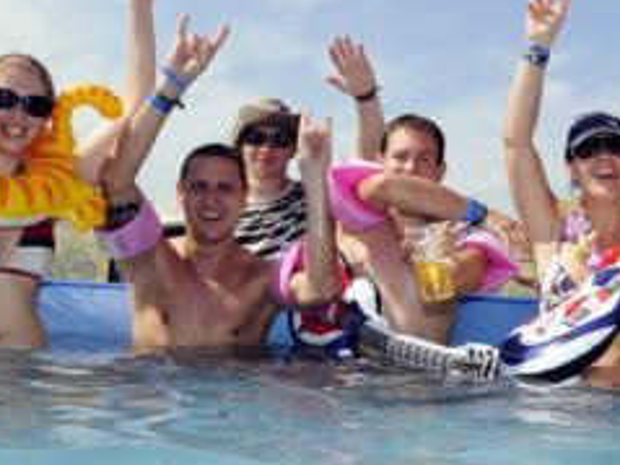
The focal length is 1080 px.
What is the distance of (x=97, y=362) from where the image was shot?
495 centimetres

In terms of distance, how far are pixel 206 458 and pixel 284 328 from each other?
3786mm

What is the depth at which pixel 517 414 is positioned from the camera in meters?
3.54

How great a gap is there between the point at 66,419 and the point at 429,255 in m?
2.39

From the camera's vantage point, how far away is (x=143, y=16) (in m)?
5.38

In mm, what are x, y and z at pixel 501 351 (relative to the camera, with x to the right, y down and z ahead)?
(810, 504, 4522)

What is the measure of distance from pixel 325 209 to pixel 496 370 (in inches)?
39.3

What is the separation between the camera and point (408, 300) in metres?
5.12

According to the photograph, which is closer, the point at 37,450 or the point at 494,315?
the point at 37,450

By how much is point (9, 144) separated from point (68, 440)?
2164mm

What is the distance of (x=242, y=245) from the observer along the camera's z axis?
5764mm

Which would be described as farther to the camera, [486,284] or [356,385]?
[486,284]

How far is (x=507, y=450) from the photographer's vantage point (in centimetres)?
282

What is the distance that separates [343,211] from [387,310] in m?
0.61

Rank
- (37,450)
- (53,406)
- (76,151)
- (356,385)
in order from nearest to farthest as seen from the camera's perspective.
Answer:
(37,450) → (53,406) → (356,385) → (76,151)

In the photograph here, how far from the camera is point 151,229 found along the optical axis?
512cm

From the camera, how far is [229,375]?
14.6 feet

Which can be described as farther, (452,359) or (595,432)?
(452,359)

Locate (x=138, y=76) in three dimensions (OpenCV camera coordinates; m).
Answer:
(-0.80, -0.74, 5.21)

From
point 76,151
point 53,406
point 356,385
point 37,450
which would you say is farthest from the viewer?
point 76,151

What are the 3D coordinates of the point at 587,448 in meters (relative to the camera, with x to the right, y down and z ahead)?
(0.74, 0.58, 2.87)

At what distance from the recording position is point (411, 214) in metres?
4.80

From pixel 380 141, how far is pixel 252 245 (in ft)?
2.84
